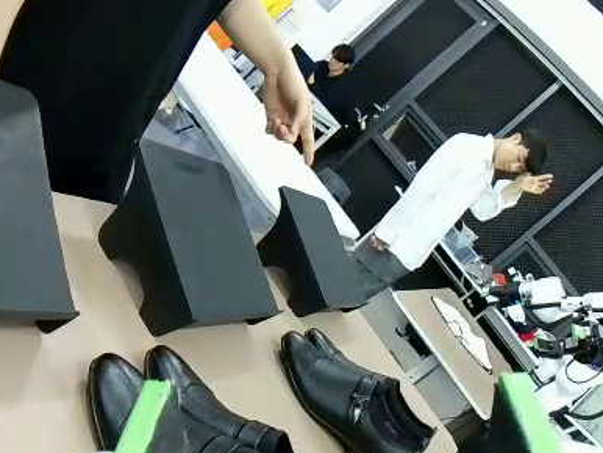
The estimated depth of the surface at (413, 116) from the camera is 184.5 inches.
From the lens, the surface at (55, 277) is about 18.7 inches away.
Of the surface at (242, 389) and the surface at (177, 360), nearest the camera position is the surface at (177, 360).
distance from the surface at (55, 277) to the surface at (177, 360) is roughly 6.7 inches
